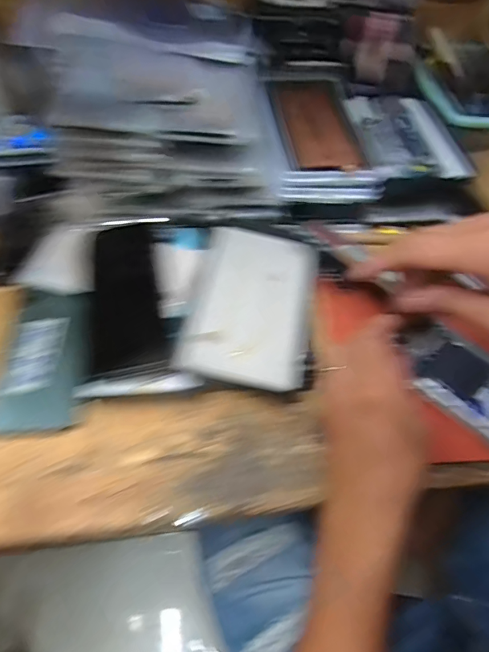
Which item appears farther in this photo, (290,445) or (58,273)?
(58,273)

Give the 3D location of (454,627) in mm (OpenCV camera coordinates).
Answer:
(194, 279, 408)

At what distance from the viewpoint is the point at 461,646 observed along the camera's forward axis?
1.271ft

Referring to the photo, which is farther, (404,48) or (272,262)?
(404,48)

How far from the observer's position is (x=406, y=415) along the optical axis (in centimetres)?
31.7

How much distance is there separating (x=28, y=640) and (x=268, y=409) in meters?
0.82

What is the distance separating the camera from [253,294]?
1.303 feet

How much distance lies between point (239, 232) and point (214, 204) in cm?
4.0

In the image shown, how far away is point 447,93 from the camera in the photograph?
0.54m

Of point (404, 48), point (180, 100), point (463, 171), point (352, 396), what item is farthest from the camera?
point (404, 48)

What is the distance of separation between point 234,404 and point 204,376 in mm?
45

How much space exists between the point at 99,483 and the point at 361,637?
0.21 metres

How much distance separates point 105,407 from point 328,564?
211mm

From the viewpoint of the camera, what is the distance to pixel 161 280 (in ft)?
1.35

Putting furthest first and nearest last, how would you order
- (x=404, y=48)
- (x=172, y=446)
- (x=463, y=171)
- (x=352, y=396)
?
(x=404, y=48), (x=463, y=171), (x=172, y=446), (x=352, y=396)

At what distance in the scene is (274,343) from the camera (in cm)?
37.6

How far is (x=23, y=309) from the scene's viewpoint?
415 millimetres

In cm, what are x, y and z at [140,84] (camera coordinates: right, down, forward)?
(-9.4, -21.8, 39.9)

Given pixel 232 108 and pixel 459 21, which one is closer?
pixel 232 108

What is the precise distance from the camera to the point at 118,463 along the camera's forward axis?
1.144ft

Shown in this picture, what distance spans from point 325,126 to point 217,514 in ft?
1.36

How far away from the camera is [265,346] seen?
37.3 cm

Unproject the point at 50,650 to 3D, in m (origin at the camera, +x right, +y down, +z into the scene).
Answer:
(-0.364, 0.609, 0.828)
